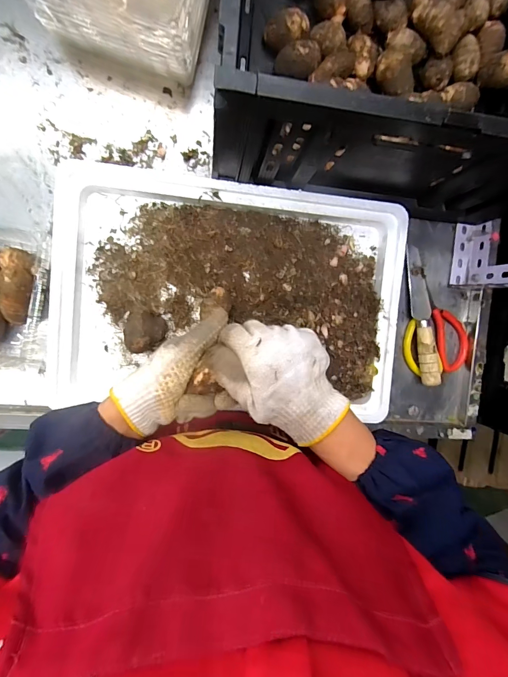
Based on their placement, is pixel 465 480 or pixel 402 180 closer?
pixel 402 180

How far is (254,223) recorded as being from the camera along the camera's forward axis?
1.506 feet

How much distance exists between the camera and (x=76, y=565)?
0.602 feet

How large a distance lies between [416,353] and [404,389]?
0.192 feet

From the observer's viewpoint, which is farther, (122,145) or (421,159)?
(122,145)

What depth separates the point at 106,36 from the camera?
407 millimetres

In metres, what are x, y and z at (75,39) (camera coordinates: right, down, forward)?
(-0.226, -0.378, 0.437)

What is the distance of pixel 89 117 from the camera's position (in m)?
0.445

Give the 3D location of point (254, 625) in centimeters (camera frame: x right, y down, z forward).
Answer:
(0.0, 14.0, 16.8)

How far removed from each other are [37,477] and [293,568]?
21.6cm

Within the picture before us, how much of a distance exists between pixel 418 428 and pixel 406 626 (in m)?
0.366

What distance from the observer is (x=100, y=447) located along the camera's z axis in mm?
297

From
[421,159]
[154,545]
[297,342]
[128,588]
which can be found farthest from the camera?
[421,159]

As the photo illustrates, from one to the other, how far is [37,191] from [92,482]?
39.2 cm

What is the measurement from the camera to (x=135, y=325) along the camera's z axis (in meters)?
0.412

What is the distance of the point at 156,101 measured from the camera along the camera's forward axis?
457 millimetres

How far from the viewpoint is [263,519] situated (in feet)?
0.712

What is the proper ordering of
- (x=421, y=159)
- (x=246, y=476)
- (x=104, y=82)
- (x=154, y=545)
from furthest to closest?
(x=104, y=82), (x=421, y=159), (x=246, y=476), (x=154, y=545)

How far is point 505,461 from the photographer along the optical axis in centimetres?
128.0

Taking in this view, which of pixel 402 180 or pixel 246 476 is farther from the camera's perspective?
pixel 402 180

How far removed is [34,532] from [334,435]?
23.7 centimetres

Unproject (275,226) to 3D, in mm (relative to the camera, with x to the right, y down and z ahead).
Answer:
(29, -149, 463)

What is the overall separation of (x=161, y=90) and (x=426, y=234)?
0.424 meters
